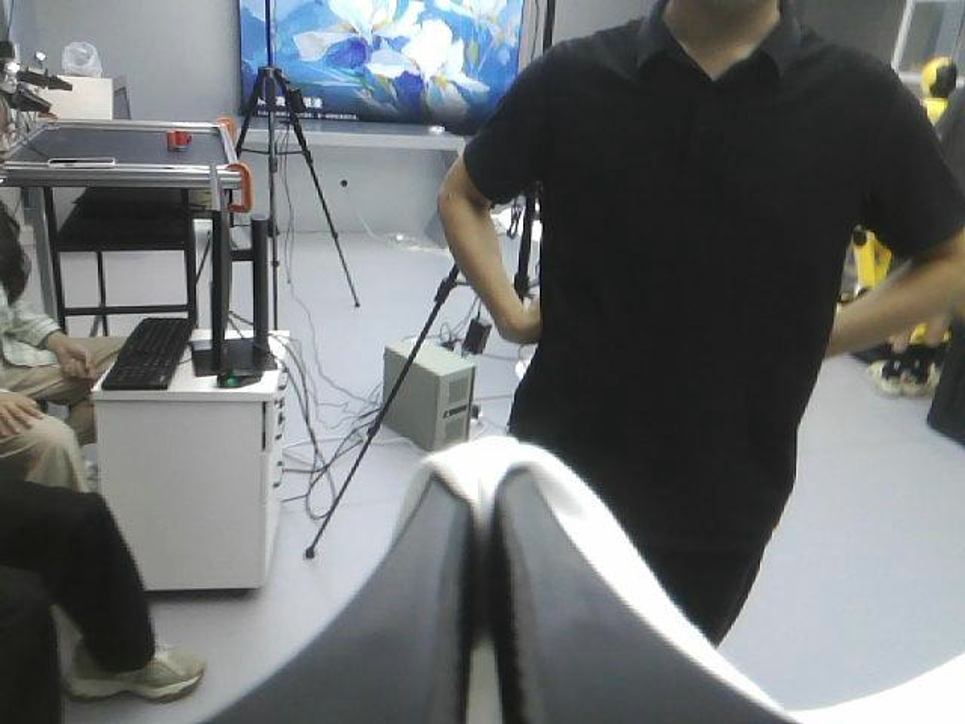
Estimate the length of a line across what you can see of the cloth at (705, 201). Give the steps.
Physical size ≈ 63.3 cm
Edge pixels: (552, 448), (811, 31)
Size in the image = √((811 - 552)² + (448 - 31)²) = 491 px
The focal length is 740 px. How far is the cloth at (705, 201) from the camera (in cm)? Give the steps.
Distance from the camera = focal length · physical size / size in the image = 740 · 63.3 / 491 = 95.4 cm
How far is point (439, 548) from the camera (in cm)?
9.0
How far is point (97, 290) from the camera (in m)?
3.228
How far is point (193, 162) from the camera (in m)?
2.495
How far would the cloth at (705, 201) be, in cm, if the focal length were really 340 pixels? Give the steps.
Distance from the camera = focal length · physical size / size in the image = 340 · 63.3 / 491 = 43.8 cm
